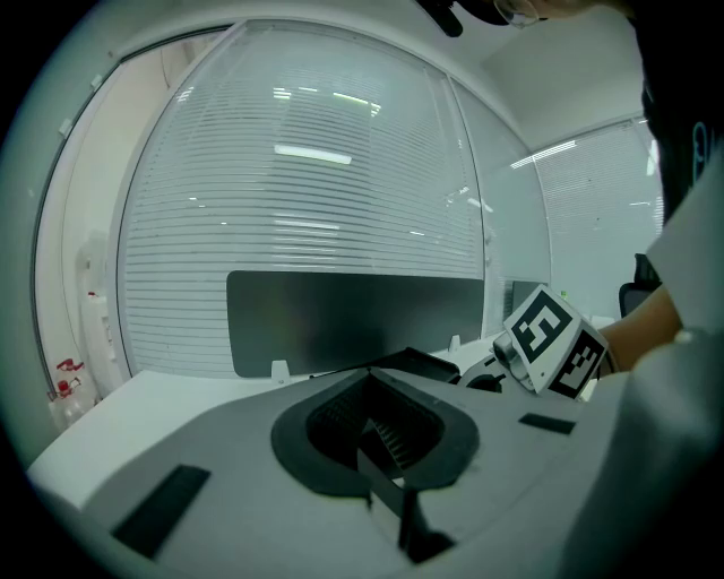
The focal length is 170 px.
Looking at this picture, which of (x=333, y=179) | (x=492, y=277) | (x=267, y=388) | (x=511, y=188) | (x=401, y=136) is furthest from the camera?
(x=511, y=188)

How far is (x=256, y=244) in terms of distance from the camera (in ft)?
1.13

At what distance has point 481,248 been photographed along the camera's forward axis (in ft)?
2.08

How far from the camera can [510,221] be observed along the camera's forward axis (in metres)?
0.75

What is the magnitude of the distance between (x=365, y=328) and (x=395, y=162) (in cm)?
51.8

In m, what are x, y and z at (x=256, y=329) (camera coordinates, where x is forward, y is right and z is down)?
(0.318, -0.232, 0.093)

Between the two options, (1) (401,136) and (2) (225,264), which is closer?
(2) (225,264)

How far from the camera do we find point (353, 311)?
0.40 meters

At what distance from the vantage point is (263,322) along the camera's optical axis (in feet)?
1.06

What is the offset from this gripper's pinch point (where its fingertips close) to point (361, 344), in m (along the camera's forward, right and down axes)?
(0.300, -0.019, 0.092)

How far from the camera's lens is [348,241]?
0.43 meters

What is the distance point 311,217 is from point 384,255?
21.5 centimetres

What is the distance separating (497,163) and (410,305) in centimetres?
104.7

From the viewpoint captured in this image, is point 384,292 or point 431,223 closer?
point 384,292

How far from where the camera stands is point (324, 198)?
402 millimetres

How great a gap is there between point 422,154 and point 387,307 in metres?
0.56

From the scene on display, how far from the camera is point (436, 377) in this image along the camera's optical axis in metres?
0.28

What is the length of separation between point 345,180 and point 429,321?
471 millimetres

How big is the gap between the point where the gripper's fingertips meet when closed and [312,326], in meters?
0.29

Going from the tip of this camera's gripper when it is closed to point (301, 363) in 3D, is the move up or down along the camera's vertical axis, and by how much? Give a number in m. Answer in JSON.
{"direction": "down", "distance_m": 0.125}

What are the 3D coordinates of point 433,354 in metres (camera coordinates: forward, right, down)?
(0.505, 0.217, 0.221)

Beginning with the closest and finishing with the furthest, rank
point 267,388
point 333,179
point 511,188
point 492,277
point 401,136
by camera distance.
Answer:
point 267,388 → point 333,179 → point 401,136 → point 492,277 → point 511,188

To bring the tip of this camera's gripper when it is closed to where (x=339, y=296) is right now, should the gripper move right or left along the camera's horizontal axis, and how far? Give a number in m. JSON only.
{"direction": "left", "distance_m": 0.067}

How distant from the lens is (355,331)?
40.2 cm

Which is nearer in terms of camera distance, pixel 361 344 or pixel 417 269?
pixel 361 344

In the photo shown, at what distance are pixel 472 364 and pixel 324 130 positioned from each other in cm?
81.8

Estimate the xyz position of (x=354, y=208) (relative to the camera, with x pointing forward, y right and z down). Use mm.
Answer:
(433, -30, -207)
